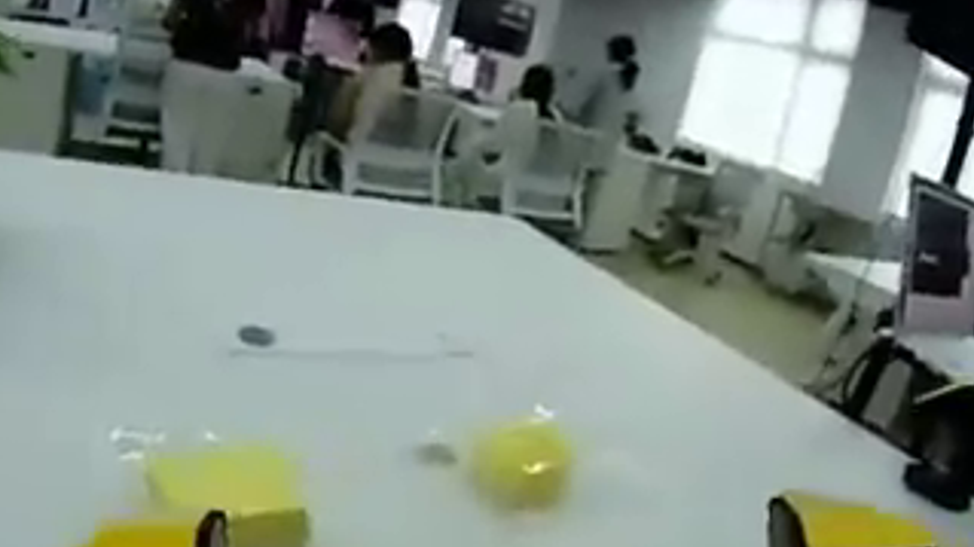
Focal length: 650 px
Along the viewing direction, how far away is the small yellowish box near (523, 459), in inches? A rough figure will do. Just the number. 18
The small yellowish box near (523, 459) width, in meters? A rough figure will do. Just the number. 0.08
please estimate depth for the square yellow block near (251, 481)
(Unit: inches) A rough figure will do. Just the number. 14
